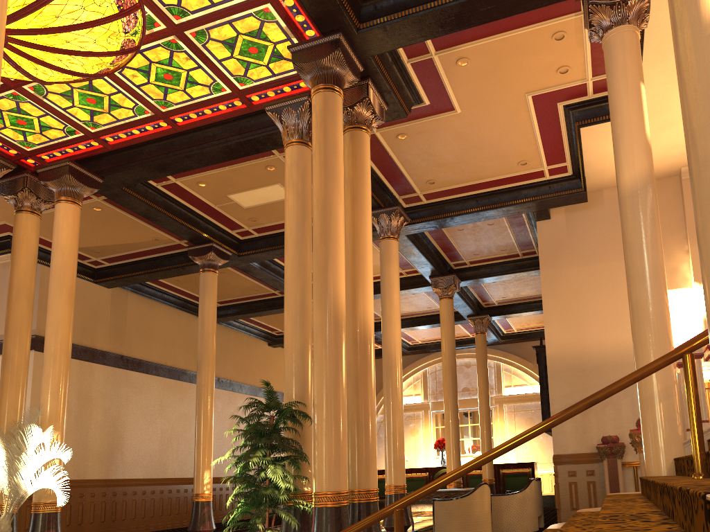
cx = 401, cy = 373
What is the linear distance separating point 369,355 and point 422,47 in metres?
3.84

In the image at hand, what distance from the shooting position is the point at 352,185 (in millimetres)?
7391

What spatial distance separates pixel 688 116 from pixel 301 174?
6.70 metres

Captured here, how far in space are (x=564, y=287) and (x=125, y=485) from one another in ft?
36.4

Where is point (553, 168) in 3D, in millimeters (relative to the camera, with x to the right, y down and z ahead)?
(2568, -3547, 10439)

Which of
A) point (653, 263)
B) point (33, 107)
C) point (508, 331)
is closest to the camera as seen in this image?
point (653, 263)

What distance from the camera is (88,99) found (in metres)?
8.03

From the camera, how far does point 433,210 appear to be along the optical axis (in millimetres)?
11571

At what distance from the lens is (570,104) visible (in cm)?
861

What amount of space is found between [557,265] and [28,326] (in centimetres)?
909

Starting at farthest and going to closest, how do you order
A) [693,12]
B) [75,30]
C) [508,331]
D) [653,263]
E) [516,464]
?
[508,331], [516,464], [75,30], [653,263], [693,12]

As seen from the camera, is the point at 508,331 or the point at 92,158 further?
the point at 508,331

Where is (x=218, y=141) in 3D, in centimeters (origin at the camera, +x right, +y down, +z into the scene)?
(-271, -336, 873)

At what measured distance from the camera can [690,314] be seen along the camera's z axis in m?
10.7

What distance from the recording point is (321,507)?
19.6 ft

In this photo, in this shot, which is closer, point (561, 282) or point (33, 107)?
point (33, 107)

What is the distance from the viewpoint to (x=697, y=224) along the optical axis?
1.61m

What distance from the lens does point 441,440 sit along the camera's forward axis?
20392mm

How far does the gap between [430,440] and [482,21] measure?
18.0 metres

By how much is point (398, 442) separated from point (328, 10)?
21.2 feet

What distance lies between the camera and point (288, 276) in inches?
295

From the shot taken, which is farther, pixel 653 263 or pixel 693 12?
pixel 653 263

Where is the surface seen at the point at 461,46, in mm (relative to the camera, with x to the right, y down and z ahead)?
(664, -3994, 7367)
